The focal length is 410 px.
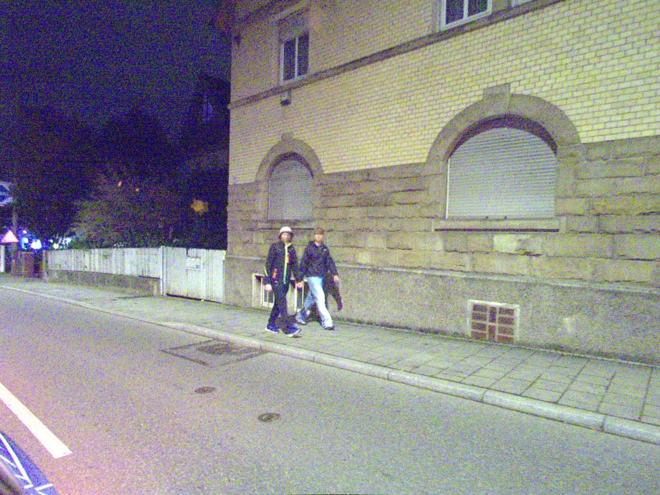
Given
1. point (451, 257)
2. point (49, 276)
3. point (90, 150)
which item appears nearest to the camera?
point (451, 257)

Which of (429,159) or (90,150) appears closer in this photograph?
(429,159)

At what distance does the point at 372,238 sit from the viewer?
757 centimetres

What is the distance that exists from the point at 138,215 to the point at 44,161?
615 inches

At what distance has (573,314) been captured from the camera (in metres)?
5.30

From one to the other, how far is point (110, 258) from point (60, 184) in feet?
57.4

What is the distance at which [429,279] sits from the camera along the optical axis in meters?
6.72

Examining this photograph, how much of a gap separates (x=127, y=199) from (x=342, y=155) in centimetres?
1308

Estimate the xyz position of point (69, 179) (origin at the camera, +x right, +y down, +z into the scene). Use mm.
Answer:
(-17475, -4474, 27954)

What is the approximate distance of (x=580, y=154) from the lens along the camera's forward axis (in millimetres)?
5303

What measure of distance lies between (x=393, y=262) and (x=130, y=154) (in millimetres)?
37821

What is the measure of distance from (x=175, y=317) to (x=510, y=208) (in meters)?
7.12

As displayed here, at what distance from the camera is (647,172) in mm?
4834

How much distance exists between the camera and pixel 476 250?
6304mm

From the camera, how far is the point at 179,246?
50.2 feet

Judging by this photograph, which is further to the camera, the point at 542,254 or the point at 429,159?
the point at 429,159

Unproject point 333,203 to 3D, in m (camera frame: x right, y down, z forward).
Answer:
(0.07, -0.84, 8.22)

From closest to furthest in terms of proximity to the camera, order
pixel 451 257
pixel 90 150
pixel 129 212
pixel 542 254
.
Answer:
pixel 542 254 < pixel 451 257 < pixel 129 212 < pixel 90 150

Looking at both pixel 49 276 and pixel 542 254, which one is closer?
pixel 542 254

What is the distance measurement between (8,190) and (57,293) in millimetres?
19584

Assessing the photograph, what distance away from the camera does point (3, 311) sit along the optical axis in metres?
11.2

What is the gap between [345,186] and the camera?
26.2ft

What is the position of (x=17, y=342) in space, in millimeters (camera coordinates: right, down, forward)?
(-5286, 1561, 7050)
